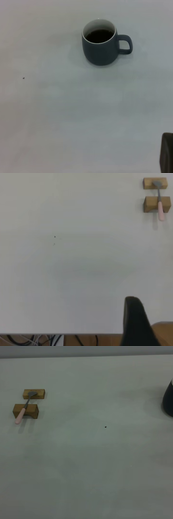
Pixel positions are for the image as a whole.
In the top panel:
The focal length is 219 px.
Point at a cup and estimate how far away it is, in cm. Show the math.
Location: (100, 50)
Opposite edges: (94, 20), (114, 60)
Size in pixels = sqrt((114 - 94)**2 + (60 - 20)**2) = 45 px
Physical size ~ 10.8 cm
Distance = focal length * physical size / size in pixels = 219 * 10.8 / 45 = 52.6 cm
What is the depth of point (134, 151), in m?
0.449
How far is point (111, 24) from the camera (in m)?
0.521
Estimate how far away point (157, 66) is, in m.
0.547
